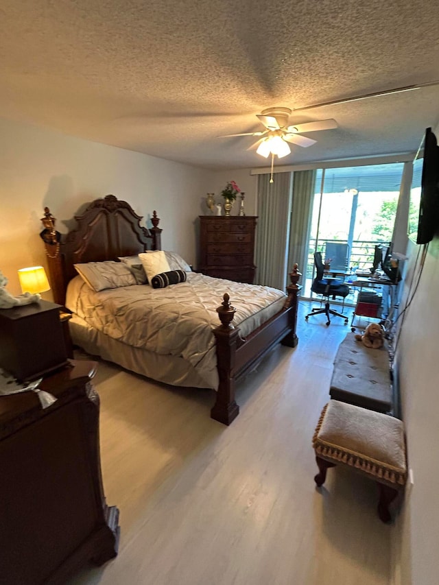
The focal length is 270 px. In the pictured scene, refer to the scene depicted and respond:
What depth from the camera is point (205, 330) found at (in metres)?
2.14

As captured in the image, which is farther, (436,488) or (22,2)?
(22,2)

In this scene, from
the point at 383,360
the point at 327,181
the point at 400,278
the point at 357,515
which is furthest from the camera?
the point at 327,181

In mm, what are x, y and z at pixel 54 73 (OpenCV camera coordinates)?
(-989, -1312, 1644)

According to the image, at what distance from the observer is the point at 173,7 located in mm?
1108

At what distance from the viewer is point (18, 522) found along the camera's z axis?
908 millimetres

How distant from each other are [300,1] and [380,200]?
4.38 meters

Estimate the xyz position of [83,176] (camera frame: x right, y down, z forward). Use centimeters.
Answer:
(-160, -136, 321)

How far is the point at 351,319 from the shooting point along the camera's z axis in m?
4.33

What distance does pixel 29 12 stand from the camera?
3.74 ft

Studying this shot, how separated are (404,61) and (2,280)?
222 centimetres

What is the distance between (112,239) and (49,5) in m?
2.55

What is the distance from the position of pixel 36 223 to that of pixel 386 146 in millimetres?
4131

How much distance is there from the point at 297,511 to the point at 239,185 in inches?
188

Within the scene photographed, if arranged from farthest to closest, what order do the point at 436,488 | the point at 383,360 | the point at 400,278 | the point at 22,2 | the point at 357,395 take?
the point at 400,278
the point at 383,360
the point at 357,395
the point at 22,2
the point at 436,488

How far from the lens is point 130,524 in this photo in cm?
141

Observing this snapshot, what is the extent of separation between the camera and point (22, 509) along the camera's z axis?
0.91m

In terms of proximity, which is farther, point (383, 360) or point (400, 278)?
point (400, 278)

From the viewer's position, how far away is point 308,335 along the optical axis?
3.71 metres

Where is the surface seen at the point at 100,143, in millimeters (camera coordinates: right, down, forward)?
(-1439, -1800, 3316)

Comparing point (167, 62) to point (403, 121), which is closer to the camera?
point (167, 62)

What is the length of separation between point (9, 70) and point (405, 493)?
3127 millimetres

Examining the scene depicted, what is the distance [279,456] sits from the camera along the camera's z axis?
1822mm
